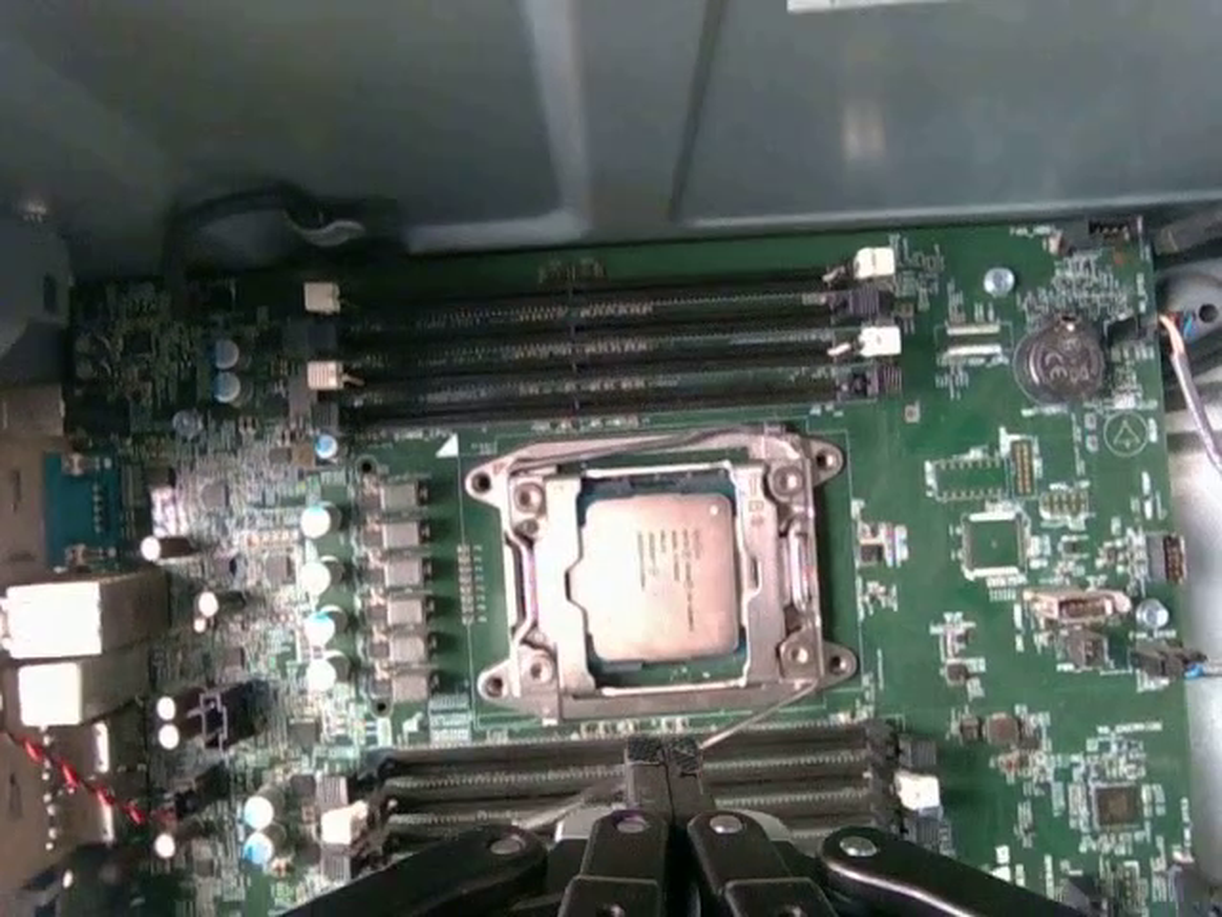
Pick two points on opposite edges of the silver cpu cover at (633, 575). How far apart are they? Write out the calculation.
True span ≈ 8.3 cm
Edges: (506, 584), (816, 563)
Span in the image = √((816 - 506)² + (584 - 563)²) = 311 px
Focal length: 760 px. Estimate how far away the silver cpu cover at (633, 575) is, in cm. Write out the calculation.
Distance from the camera = focal length × true span / span in the image = 760 × 8.3 / 311 = 20.3 cm
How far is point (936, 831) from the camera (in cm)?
19.0
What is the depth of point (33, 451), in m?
0.194
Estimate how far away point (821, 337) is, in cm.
20.6
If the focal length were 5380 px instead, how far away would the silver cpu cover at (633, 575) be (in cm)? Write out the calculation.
Distance from the camera = focal length × true span / span in the image = 5380 × 8.3 / 311 = 143.6 cm
